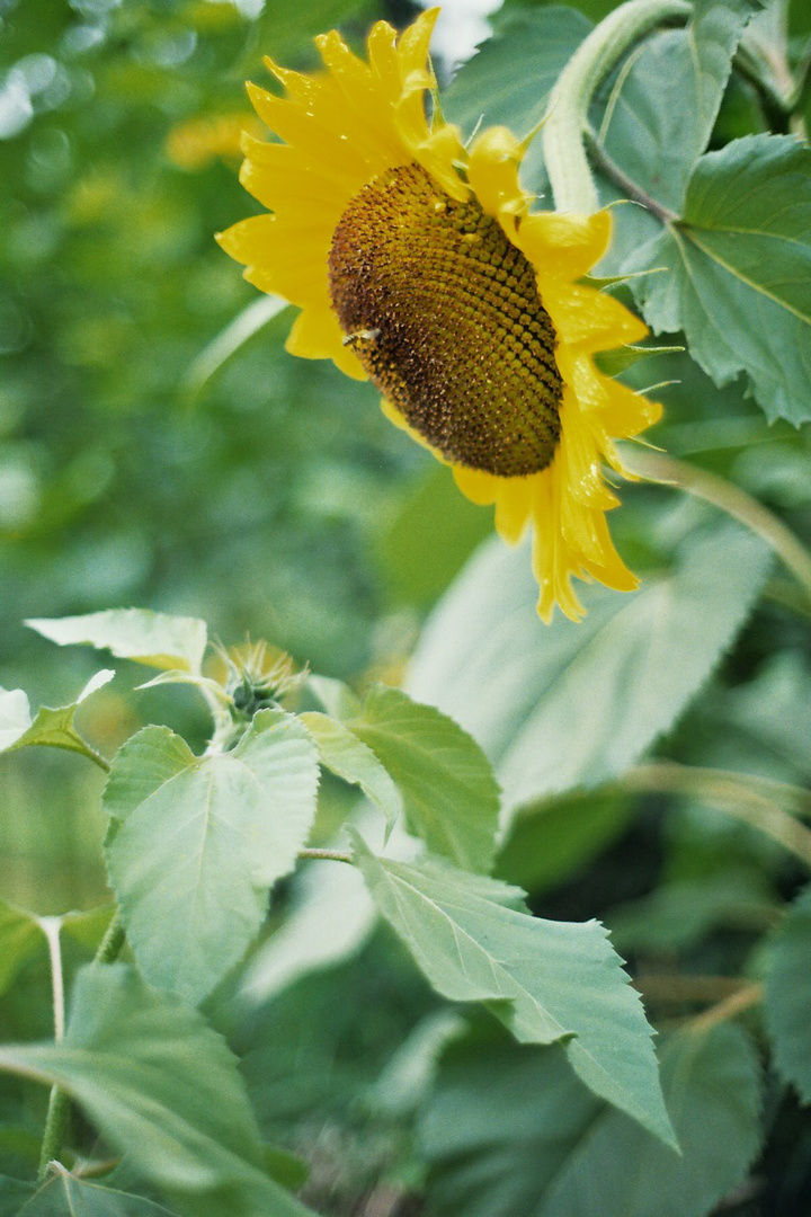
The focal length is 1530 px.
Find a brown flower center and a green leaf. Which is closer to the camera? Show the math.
Brown flower center: pixel (448, 322), depth: about 43.7 cm
Green leaf: pixel (584, 664), depth: about 66.3 cm
Compare the depths: 43.7 < 66.3
Closer: brown flower center
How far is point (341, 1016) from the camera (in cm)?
94.4
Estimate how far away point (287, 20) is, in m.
0.466
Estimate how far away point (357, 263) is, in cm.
44.7
